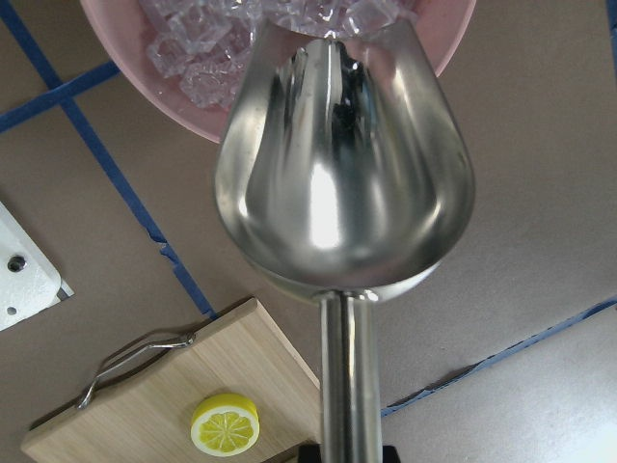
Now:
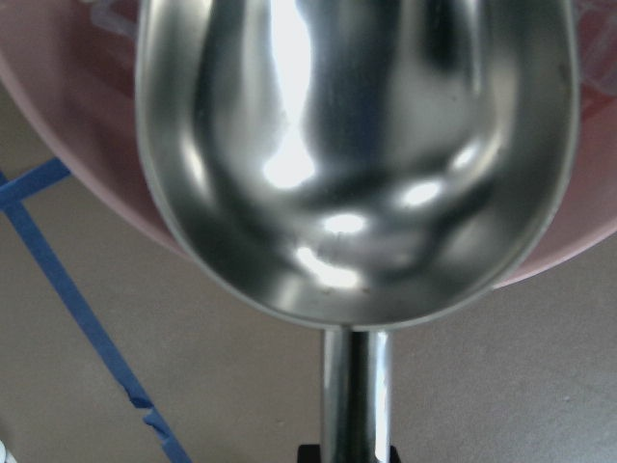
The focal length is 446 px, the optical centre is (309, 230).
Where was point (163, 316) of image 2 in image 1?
[173, 179]
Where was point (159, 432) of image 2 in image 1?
[171, 260]
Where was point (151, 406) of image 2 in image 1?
[165, 242]
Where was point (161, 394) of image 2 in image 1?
[172, 233]
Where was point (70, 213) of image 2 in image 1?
[108, 106]
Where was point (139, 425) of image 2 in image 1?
[157, 256]
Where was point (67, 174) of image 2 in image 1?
[105, 78]
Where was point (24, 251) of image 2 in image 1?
[75, 133]
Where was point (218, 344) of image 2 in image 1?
[210, 198]
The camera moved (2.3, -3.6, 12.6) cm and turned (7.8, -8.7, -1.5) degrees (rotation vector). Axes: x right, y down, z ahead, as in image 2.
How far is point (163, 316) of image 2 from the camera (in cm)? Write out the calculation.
Match in image 1: (173, 179)
Lens distortion: small
Corrected for the turn = (173, 179) rotated by (-7.8, 8.7, 1.5) degrees = (246, 238)
Disparity in x = 246 - 163 = 83 px
Pixels from centre = 246 - 309 = -63 px
Depth = (focal length · move right - pixels from centre · move ahead) / disparity = (446 · 2.3 - (-63) · 12.6) / 83 = (1025.8 - (-793.8)) / 83 = 1819.6 / 83 = 21.9 cm
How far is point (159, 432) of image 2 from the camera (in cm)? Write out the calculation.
Match in image 1: (171, 260)
Lens distortion: small
Corrected for the turn = (171, 260) rotated by (-7.8, 8.7, 1.5) degrees = (239, 317)
Disparity in y = 317 - 432 = -115 px
Pixels from centre = 317 - 230 = 87 px
Depth = (focal length · move down - pixels from centre · move ahead) / disparity = (446 · (-3.6) - 87 · 12.6) / (-115) = (-1605.6 - 1096.2) / (-115) = -2701.8 / (-115) = 23.5 cm
